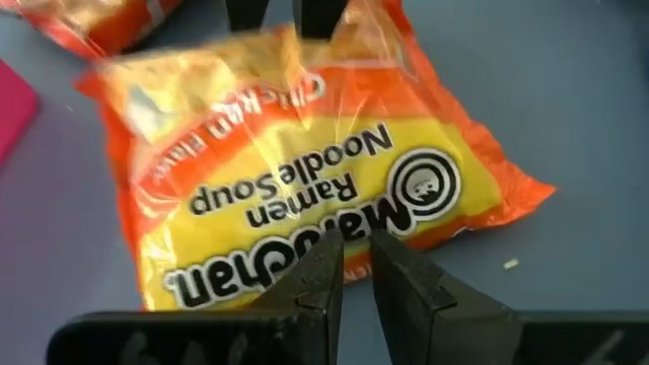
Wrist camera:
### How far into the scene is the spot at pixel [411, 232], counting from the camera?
Approx. 10.1 cm

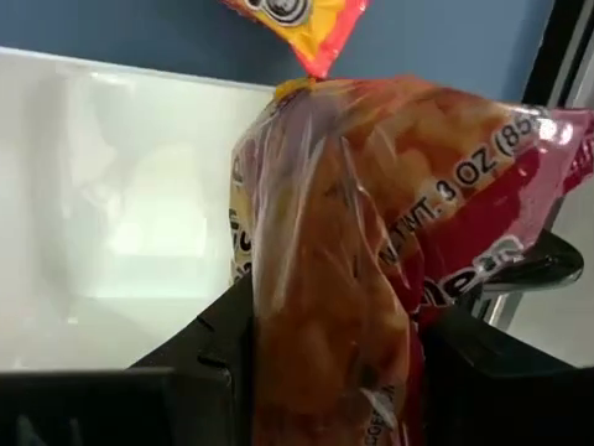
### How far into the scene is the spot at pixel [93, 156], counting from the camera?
Approx. 19.1 cm

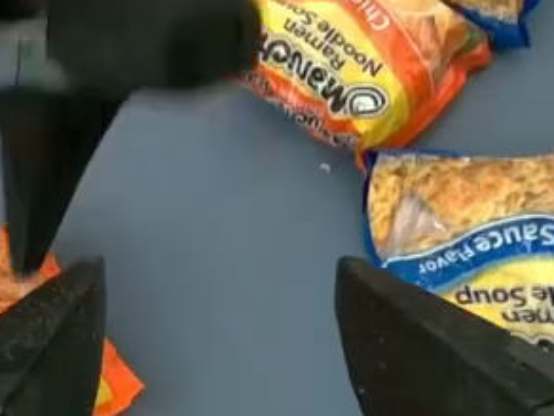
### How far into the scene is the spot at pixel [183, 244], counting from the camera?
Approx. 31.1 cm

